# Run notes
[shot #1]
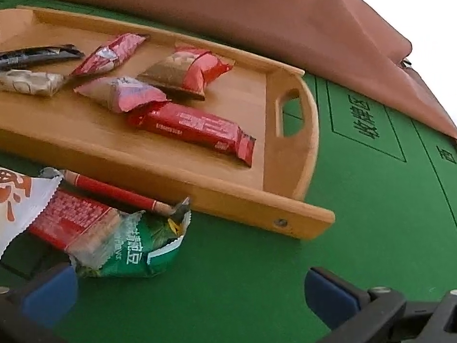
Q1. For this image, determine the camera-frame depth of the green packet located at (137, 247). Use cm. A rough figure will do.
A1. It's about 17 cm away.

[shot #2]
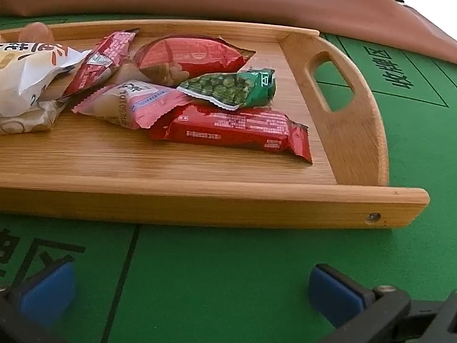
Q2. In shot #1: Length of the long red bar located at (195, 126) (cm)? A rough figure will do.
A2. close to 9 cm

